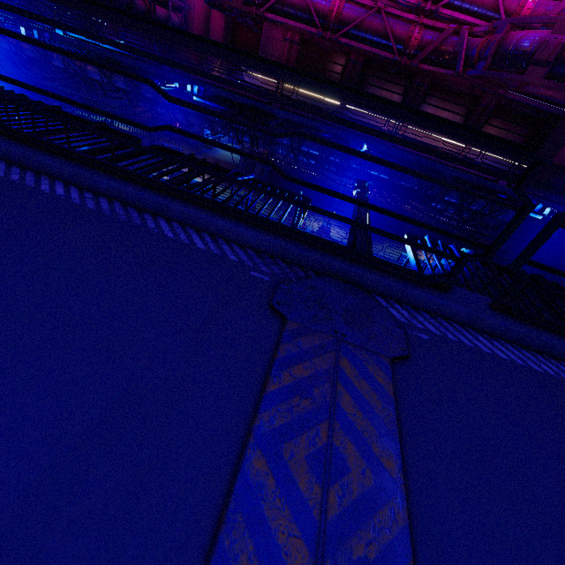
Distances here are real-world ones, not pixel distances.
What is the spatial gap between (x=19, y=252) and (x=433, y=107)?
2723cm

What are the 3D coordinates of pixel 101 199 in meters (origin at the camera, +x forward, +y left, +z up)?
(2.66, 1.70, 0.78)

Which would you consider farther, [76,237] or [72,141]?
[72,141]

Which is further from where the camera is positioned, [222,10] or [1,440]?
[222,10]

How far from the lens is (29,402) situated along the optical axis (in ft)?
4.01

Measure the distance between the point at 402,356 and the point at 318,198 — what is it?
2675 cm

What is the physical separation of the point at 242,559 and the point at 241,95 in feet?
49.1

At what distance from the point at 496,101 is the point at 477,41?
7023 millimetres

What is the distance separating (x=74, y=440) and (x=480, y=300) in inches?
128

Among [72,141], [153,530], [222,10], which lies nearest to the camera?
[153,530]

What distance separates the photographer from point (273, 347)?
182cm

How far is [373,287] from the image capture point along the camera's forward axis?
2.63 metres

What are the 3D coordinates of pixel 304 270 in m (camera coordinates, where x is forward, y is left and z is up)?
(2.62, -0.20, 0.11)

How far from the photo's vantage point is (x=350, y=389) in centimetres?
168

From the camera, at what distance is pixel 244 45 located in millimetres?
32656

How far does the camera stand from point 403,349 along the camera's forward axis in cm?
209

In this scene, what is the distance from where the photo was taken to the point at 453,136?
200 cm

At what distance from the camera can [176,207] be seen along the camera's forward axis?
2.67 m

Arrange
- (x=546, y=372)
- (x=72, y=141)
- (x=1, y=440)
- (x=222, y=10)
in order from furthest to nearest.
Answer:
(x=222, y=10) > (x=72, y=141) > (x=546, y=372) > (x=1, y=440)

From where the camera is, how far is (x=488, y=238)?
46.4 ft

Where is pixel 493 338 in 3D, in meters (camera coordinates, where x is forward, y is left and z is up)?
(2.58, -1.93, -0.51)

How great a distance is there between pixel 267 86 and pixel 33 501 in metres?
26.9

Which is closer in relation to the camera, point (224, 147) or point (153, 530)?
point (153, 530)
